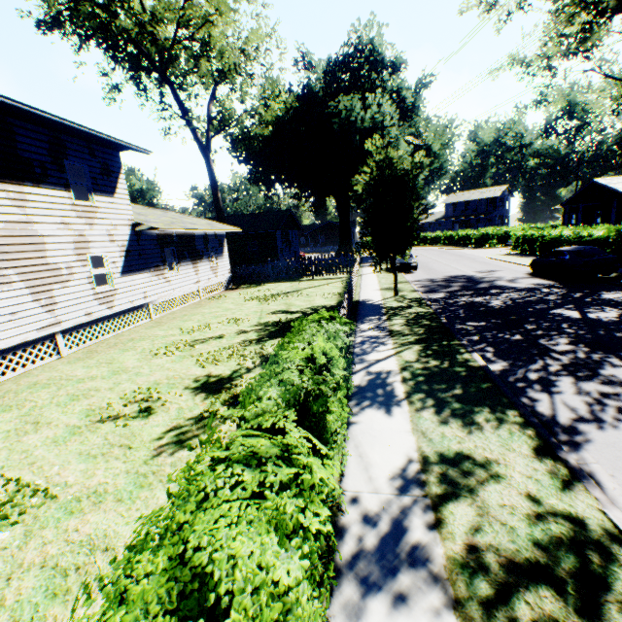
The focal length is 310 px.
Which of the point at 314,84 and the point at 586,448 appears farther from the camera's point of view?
the point at 314,84

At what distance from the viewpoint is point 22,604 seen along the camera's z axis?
10.7 feet

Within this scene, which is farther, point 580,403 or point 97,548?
point 580,403

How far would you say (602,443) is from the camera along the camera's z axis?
482cm

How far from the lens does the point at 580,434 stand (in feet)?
16.6

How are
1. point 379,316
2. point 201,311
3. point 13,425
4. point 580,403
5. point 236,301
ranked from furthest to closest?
point 236,301
point 201,311
point 379,316
point 13,425
point 580,403

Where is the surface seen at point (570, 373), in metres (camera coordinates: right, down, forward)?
(5.84, 1.41, 7.01)

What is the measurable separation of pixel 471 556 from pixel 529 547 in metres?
0.63

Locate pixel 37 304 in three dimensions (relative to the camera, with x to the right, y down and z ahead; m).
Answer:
(-9.26, -0.21, 10.53)

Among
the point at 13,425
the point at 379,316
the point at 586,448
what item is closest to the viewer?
the point at 586,448

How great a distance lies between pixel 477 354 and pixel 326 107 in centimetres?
3670

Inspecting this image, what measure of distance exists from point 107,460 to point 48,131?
40.0 ft

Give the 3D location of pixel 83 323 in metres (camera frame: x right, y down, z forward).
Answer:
(-8.98, 0.48, 12.25)

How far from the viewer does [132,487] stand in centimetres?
478

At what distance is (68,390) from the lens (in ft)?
27.9

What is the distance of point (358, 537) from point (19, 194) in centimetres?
1360

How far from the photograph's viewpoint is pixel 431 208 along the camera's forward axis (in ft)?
48.0

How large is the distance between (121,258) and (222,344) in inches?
284

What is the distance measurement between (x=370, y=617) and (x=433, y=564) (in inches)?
33.3

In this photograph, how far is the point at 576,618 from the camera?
268cm

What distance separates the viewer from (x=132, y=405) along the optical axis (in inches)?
289

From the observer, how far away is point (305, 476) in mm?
2320

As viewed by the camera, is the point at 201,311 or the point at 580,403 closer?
the point at 580,403
